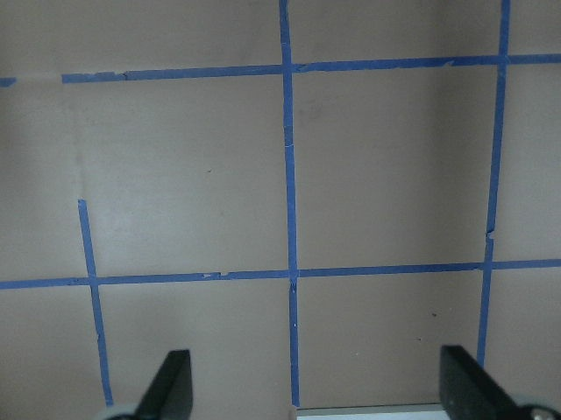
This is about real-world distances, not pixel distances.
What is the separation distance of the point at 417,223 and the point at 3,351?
54.9 cm

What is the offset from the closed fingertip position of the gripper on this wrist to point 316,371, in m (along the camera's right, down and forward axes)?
(0.033, 0.152, 0.369)

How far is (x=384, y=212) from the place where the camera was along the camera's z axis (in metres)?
0.485

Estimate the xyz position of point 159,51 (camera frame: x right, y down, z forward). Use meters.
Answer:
(-0.134, -0.174, 0.446)

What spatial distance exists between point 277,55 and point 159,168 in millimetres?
185

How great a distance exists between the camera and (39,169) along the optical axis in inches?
18.60

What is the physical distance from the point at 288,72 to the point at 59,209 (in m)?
0.313

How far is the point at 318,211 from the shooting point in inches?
19.07

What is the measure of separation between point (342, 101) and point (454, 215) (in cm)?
19.1

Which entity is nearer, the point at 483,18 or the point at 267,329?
the point at 483,18

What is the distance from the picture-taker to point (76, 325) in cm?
51.5

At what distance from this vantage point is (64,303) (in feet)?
1.666

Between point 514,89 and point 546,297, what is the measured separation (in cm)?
26.1

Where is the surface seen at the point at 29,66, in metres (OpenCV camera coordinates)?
(-0.280, -0.159, 0.449)

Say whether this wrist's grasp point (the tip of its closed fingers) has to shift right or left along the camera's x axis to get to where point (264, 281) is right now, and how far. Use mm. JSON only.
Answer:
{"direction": "left", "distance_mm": 34}

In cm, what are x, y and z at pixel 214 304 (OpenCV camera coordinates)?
(-8.5, 11.9, 50.9)

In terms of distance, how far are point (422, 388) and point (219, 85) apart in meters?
0.460

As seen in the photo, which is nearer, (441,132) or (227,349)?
(441,132)

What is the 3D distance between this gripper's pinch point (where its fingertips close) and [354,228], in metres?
0.339

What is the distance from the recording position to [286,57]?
44.7 centimetres

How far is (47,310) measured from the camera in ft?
1.673

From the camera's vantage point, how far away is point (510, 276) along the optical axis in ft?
1.647

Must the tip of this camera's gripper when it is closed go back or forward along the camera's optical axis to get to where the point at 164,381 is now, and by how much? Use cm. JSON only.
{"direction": "back", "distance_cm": 3.7}

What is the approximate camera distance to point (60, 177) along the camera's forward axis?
0.474m

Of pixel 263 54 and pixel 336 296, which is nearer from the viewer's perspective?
pixel 263 54
